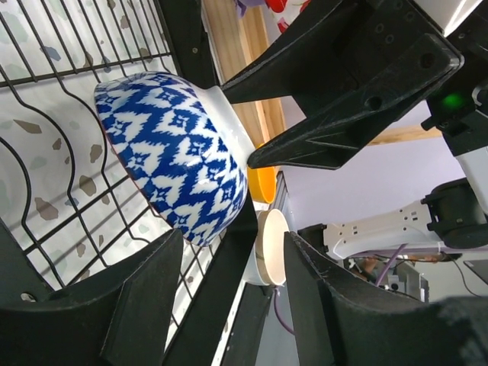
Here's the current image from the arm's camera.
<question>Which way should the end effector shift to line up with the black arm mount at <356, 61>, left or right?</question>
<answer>right</answer>
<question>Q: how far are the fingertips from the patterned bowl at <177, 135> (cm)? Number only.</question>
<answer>5.5</answer>
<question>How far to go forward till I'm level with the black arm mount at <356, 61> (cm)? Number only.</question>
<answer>11.3</answer>
